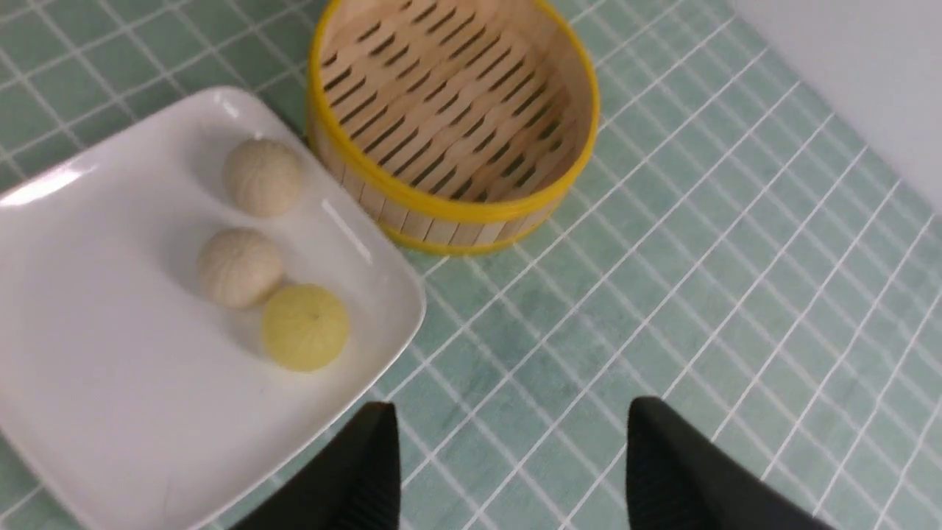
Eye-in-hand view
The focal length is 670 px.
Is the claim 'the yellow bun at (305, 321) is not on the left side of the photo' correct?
no
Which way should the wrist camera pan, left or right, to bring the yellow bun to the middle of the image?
left
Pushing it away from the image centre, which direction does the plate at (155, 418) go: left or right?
left
